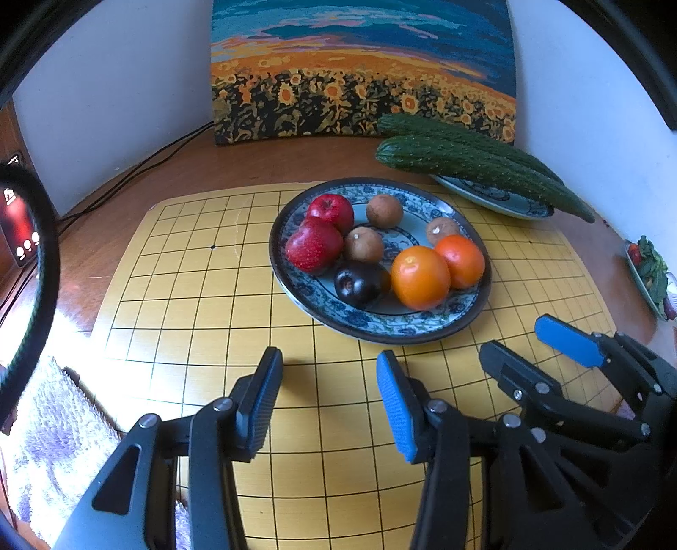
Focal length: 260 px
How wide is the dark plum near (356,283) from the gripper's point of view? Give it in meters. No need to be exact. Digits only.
0.03
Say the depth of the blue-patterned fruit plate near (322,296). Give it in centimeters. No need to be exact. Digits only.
14
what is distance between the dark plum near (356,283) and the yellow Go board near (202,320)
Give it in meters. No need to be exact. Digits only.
0.09
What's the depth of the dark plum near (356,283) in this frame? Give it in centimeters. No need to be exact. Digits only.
12
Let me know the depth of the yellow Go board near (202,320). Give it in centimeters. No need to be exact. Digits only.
14
